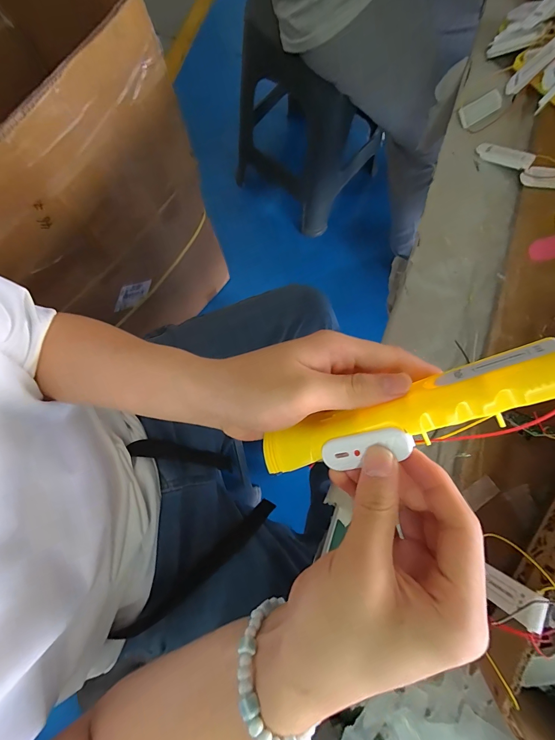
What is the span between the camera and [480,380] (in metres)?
0.159

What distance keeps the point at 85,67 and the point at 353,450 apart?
1.631 feet

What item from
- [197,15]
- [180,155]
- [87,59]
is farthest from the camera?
[197,15]

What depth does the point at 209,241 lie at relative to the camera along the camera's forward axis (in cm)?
84.8

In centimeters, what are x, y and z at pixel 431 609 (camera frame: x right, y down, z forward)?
(6.3, 9.8, 13.6)

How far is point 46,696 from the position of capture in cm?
24.1

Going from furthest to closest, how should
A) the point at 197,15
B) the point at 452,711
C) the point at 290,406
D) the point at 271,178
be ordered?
the point at 197,15, the point at 271,178, the point at 452,711, the point at 290,406

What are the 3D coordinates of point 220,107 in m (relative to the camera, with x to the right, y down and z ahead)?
(-0.215, -0.997, 1.266)

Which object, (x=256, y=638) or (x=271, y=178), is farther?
(x=271, y=178)

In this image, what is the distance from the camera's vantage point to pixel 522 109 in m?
0.388

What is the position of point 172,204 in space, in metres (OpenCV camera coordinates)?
(-0.195, -0.307, 0.621)

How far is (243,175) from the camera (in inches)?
48.14

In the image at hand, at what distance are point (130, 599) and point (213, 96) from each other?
5.130 ft

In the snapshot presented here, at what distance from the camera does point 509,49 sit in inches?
15.00

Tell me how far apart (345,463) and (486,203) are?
34.3cm

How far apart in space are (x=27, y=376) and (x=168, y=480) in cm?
19.7

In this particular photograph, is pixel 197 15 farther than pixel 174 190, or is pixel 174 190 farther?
pixel 197 15

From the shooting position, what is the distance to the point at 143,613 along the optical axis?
1.219ft

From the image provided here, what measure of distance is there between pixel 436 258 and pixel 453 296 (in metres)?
0.043

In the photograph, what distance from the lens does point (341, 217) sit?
1.449m

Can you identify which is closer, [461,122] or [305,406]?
[305,406]

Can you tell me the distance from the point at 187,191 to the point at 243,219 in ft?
2.480

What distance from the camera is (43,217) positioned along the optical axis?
0.436 meters
